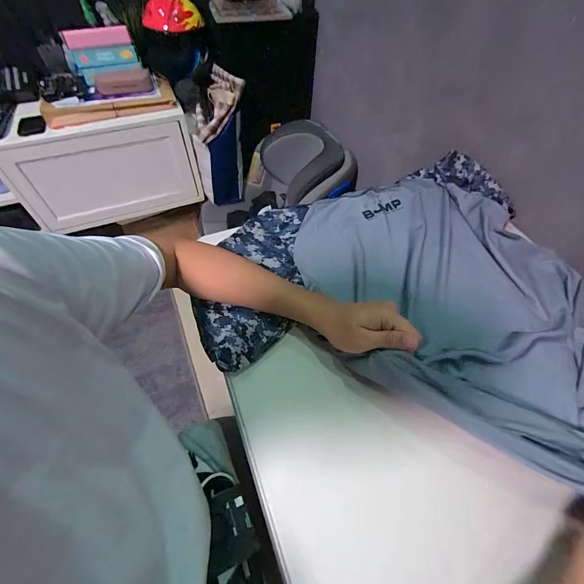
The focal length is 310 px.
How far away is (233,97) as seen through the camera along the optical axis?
97.0 centimetres

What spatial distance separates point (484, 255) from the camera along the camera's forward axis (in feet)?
1.777

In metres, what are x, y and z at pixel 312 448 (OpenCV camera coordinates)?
(0.025, 0.193, 0.380)

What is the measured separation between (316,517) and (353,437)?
0.097m

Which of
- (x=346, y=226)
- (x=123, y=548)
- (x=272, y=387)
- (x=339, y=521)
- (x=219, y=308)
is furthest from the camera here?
(x=346, y=226)

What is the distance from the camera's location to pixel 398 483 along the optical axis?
0.355 metres

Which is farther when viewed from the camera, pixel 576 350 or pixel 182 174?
pixel 182 174

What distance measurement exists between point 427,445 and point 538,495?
0.122m

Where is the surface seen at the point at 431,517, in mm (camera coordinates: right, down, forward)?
(150, 244, 332)

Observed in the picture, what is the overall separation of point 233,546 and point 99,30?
1.356 m

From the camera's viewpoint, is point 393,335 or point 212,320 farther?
point 212,320

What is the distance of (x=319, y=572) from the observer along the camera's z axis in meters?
0.310

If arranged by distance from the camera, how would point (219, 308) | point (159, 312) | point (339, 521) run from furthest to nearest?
point (159, 312) → point (219, 308) → point (339, 521)

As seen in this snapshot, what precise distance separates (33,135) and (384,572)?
4.314 feet

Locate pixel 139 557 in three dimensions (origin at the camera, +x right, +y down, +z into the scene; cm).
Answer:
(-14.3, 24.8, 28.7)

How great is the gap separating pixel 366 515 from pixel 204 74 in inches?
54.93

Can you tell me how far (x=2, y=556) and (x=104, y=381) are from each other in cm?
13.3

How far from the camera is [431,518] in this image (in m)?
0.332

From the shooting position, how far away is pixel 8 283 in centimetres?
22.8

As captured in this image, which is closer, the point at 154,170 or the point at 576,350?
the point at 576,350

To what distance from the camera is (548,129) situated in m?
0.693

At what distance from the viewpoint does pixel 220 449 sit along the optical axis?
1.716ft

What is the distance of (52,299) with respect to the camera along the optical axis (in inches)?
10.22
